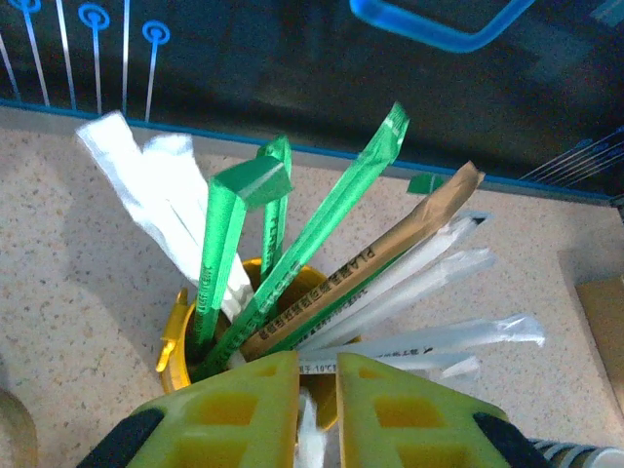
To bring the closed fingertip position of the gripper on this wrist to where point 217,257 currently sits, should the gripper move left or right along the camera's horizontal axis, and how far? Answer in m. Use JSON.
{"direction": "left", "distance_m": 0.036}

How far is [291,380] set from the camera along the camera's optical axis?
0.075m

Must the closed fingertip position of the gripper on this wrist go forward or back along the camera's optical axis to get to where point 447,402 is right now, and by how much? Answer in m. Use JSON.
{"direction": "back", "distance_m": 0.027}

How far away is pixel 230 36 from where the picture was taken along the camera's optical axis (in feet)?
0.876

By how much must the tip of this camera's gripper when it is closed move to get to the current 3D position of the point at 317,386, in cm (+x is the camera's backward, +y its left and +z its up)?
(-11.6, -0.2, -5.0)

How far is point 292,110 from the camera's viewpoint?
1.150 feet

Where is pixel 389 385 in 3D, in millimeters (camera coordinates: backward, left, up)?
(-73, -15, -29)

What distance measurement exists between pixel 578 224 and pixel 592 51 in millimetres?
324

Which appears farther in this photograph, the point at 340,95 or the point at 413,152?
the point at 413,152

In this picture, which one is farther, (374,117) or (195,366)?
(374,117)

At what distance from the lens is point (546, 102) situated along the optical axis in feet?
1.262

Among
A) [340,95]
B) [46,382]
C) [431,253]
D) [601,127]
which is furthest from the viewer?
[601,127]

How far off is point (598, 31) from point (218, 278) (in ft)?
1.174

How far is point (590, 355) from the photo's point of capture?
1.545 ft

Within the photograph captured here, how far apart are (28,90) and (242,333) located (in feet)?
0.854

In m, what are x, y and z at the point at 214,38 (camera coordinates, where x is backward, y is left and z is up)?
(-0.267, 0.069, 0.138)

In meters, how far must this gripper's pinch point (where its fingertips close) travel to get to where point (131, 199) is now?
0.089

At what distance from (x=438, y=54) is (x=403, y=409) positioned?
0.307m

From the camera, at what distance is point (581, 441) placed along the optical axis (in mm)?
413

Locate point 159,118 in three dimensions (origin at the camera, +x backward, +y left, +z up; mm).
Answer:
(-336, 136, 102)

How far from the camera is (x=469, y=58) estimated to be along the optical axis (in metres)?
0.314

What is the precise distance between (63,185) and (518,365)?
46.6cm

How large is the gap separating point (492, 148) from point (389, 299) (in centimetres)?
35.5

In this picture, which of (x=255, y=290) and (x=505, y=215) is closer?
(x=255, y=290)

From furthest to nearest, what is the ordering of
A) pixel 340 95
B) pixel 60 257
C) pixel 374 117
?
1. pixel 374 117
2. pixel 340 95
3. pixel 60 257

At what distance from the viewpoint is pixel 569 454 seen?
228 mm

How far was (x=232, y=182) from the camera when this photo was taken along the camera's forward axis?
115 mm
